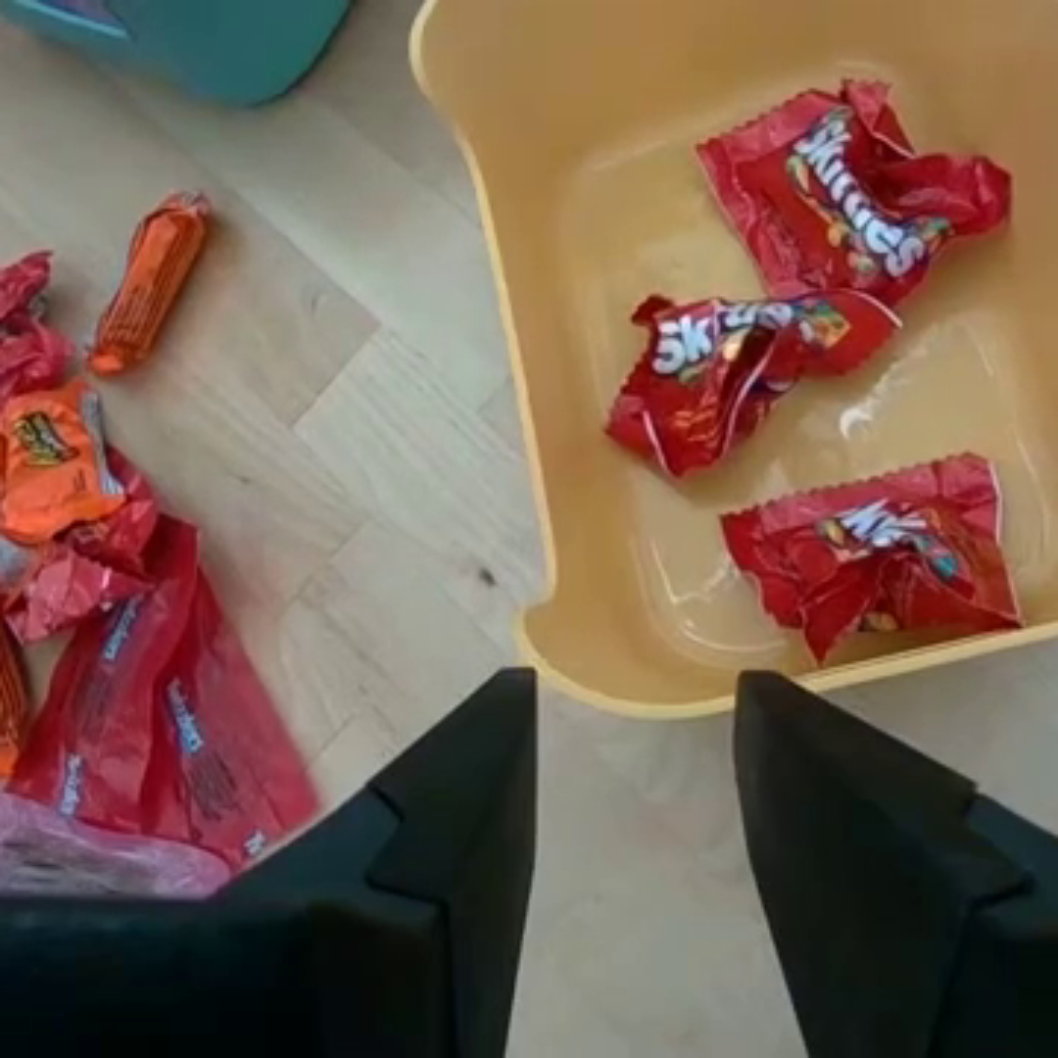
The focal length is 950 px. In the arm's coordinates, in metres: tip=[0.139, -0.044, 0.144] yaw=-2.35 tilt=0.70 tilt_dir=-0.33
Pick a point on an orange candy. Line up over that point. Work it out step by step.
Orange candy: pixel (171, 236)
Spot straight below the gripper: (792, 747)
Gap right in the image: about -0.205 m
Gap up in the image: about 0.182 m
Image right, in the arm's axes = (cos(yaw), sin(yaw)) = (cos(-2.35), sin(-2.35)) = (-0.703, -0.711)
Image up, in the arm's axes = (-sin(yaw), cos(yaw)) = (0.711, -0.703)
Move = gap right * image right + gap up * image up = -0.205 * (-0.703, -0.711) + 0.182 * (0.711, -0.703) = (0.274, 0.018) m
Goal = tip + move = (0.139, -0.044) + (0.274, 0.018) = (0.413, -0.026) m
Length of the move = sqrt(0.274^2 + 0.018^2) = 0.275 m
Lined up to begin with (within 0.02 m)? 0.275 >= 0.02, so no
